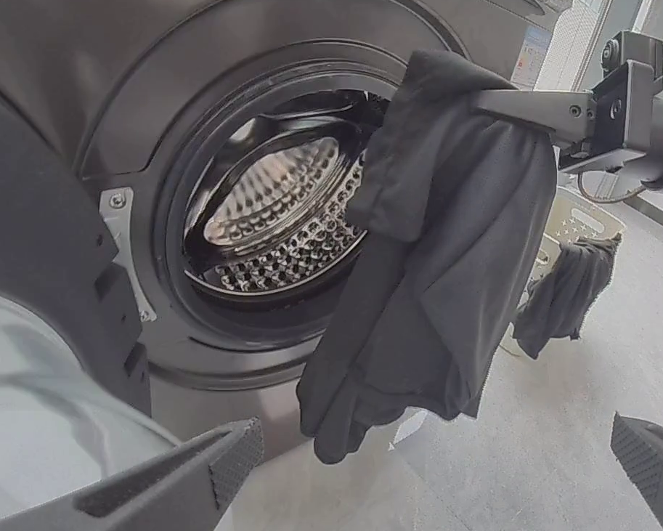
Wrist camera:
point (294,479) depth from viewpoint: 60.7 centimeters
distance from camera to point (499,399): 76.2 centimeters
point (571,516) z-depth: 54.3 centimeters
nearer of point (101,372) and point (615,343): Point (101,372)
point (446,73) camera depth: 18.7 centimeters
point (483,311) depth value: 21.0 centimeters
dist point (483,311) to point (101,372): 24.5 centimeters
